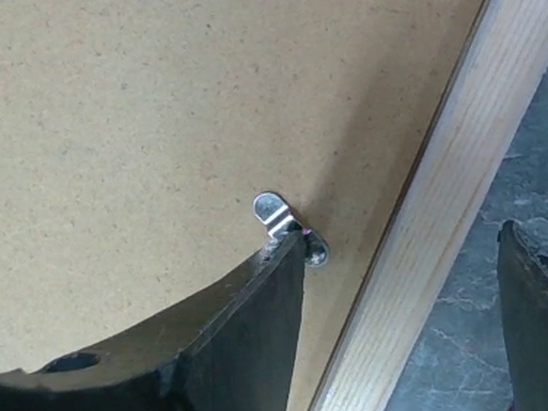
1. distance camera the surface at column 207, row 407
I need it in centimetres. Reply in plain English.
From the viewpoint of this photo, the surface at column 207, row 407 is 8.2 cm away.
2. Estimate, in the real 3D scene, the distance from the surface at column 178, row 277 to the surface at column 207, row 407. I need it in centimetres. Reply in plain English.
The surface at column 178, row 277 and the surface at column 207, row 407 are 8.6 cm apart.
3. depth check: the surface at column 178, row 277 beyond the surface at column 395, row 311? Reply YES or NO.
YES
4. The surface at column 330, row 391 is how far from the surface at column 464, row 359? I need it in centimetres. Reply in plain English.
The segment joining the surface at column 464, row 359 and the surface at column 330, row 391 has a length of 4.5 cm.
